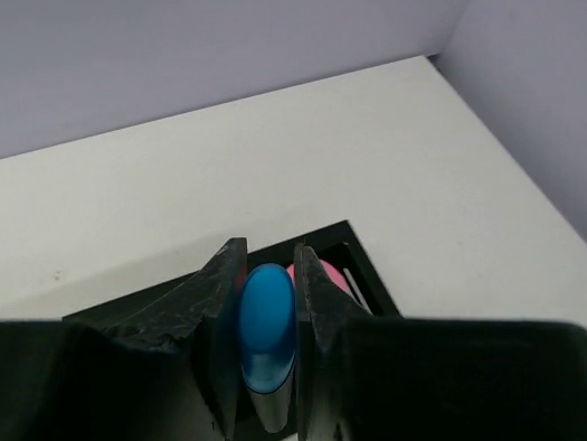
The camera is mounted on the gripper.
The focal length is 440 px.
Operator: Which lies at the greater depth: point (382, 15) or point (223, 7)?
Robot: point (382, 15)
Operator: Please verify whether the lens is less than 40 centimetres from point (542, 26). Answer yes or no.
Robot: no
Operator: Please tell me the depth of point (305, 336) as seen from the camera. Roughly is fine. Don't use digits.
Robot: seven centimetres
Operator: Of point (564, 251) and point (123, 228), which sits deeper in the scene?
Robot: point (564, 251)
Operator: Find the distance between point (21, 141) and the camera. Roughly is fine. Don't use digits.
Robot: forty-two centimetres
